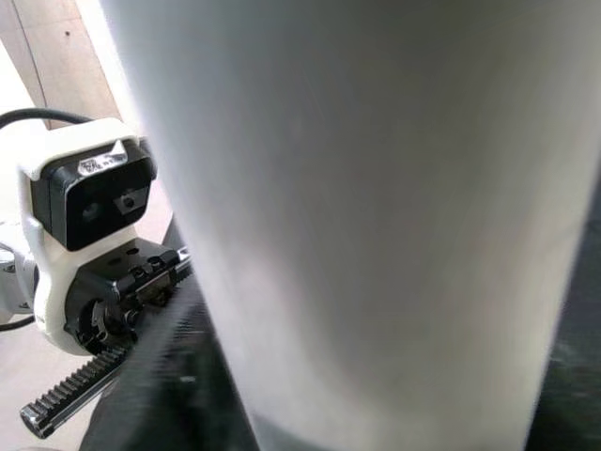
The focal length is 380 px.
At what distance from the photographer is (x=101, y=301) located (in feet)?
0.515

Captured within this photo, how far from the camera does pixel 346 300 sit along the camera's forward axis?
53 mm

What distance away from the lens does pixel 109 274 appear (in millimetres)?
153

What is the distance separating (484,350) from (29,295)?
0.211 meters

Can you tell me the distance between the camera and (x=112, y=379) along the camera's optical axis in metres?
0.157

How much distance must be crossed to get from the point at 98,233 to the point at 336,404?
0.129 meters

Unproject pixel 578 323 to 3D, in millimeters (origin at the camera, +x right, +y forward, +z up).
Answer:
(44, 60, -16)

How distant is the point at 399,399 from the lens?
61mm

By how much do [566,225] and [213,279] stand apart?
5.0 cm

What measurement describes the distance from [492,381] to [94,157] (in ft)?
0.461

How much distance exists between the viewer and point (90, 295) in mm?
153

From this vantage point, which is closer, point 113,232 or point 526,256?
point 526,256

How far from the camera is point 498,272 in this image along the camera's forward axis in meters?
0.051

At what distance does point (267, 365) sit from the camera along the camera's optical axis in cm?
6.1

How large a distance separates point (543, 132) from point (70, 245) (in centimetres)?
15.8

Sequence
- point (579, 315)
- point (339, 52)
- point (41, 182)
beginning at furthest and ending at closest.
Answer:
point (41, 182) > point (579, 315) > point (339, 52)

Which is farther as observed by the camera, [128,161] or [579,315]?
[128,161]

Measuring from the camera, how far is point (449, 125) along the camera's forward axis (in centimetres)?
4.2

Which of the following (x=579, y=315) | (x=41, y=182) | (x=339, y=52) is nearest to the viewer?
(x=339, y=52)

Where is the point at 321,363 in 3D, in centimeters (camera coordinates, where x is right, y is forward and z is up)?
(0.3, 5.9, -2.2)

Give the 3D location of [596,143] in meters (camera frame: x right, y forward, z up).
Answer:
(0.036, 0.046, 0.010)

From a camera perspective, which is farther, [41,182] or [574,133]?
[41,182]

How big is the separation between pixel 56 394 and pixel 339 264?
15.1 cm
